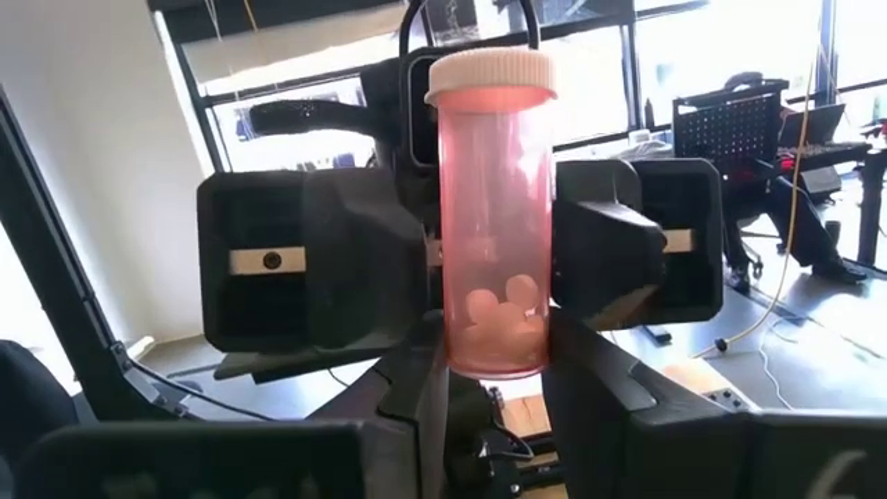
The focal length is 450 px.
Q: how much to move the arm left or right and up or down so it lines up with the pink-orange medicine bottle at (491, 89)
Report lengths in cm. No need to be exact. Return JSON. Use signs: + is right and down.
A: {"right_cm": 0, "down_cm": -5}
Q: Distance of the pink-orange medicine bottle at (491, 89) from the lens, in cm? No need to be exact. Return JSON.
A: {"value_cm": 9}
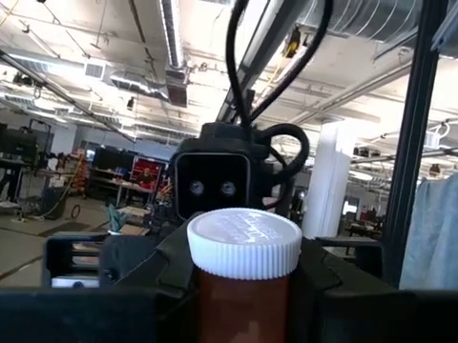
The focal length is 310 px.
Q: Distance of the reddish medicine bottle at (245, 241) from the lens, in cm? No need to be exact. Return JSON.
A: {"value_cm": 7}
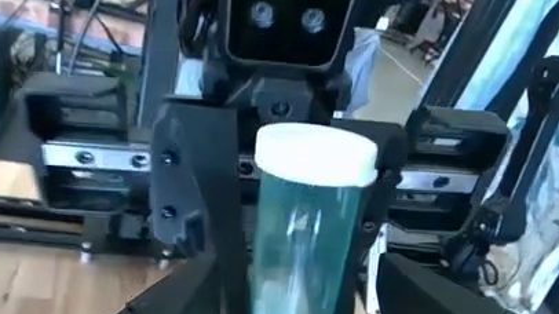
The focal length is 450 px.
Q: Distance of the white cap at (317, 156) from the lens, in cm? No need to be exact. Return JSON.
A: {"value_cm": 12}
